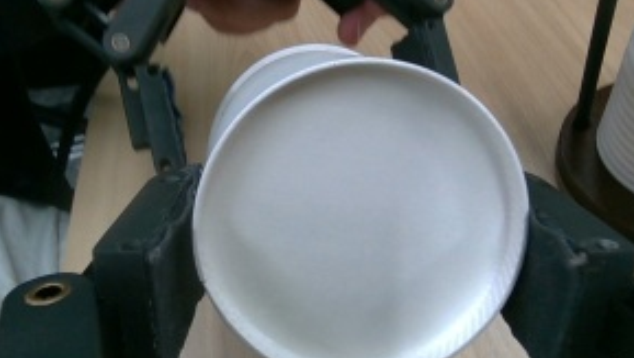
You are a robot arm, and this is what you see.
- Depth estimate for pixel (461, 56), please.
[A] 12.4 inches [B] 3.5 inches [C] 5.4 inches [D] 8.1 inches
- [A] 12.4 inches
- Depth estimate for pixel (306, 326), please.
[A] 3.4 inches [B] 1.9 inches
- [A] 3.4 inches
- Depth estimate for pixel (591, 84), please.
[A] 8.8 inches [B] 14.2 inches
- [A] 8.8 inches
